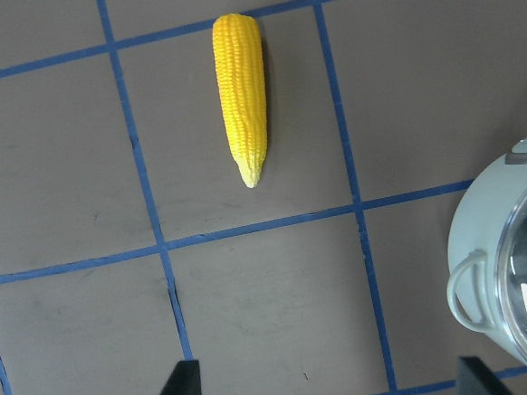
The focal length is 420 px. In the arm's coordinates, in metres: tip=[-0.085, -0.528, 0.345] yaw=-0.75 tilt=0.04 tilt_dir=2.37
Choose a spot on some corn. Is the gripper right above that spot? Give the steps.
Corn: at (236, 32)
Going straight down, the gripper lands at: (312, 236)
Gap right in the picture ~ -0.077 m
Gap up in the picture ~ 0.221 m
Picture right, in the arm's axes = (cos(yaw), sin(yaw)) = (cos(-0.75), sin(-0.75)) = (0.732, -0.682)
Picture up, in the arm's axes = (-sin(yaw), cos(yaw)) = (0.682, 0.732)
Move = gap right * picture right + gap up * picture up = -0.077 * (0.732, -0.682) + 0.221 * (0.682, 0.732) = (0.094, 0.214) m
Goal = tip + move = (-0.085, -0.528) + (0.094, 0.214) = (0.009, -0.314) m
Length of the move = sqrt(0.094**2 + 0.214**2) = 0.234 m
Lined up (within 0.02 m)? 0.234 >= 0.02, so no
